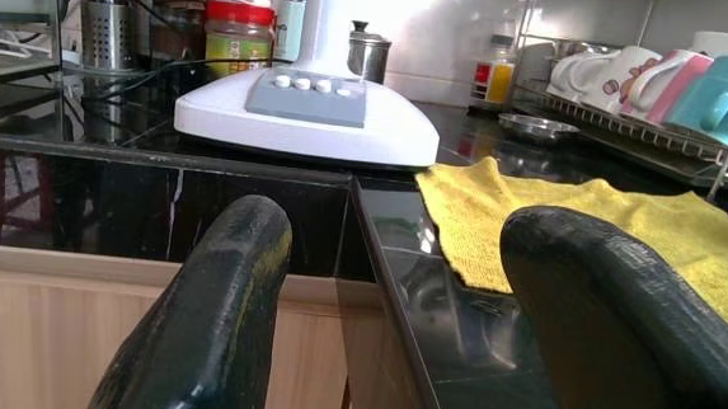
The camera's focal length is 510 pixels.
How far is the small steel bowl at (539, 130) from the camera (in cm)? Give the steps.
Real size ≈ 10.1 cm
Edges: (499, 123), (572, 137)
Size in pixels = sqrt((572 - 499)^2 + (137 - 123)^2) = 74 px
Distance from the camera = focal length * real size / size in pixels = 510 * 10.1 / 74 = 69.6 cm
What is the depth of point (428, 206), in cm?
38.9
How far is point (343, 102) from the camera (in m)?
0.469
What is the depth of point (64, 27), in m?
0.806
